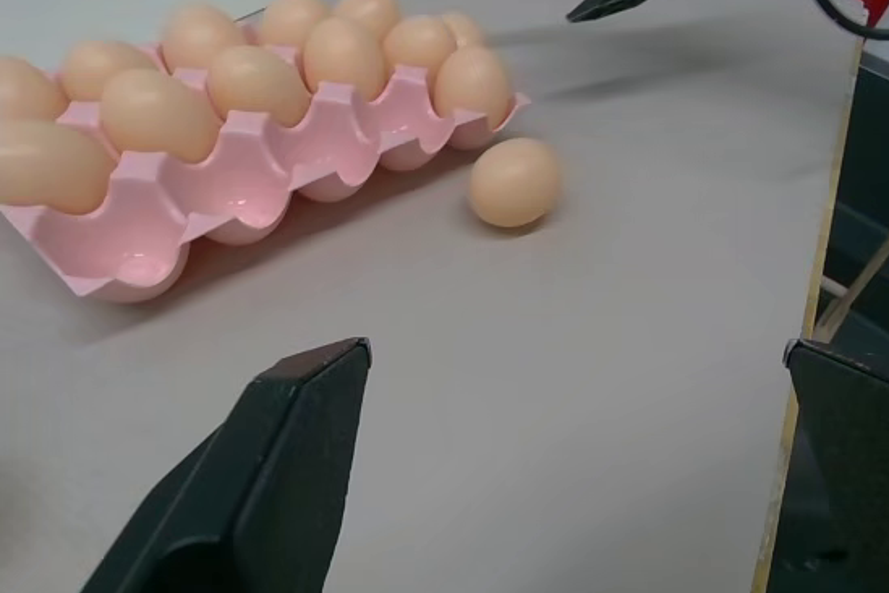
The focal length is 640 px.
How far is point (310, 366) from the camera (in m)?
0.08
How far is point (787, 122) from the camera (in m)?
0.42
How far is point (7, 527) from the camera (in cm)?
18.0
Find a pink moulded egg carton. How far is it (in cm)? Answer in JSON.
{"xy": [123, 251], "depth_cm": 23.9}
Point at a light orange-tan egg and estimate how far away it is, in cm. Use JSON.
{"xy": [344, 51], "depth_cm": 30.3}
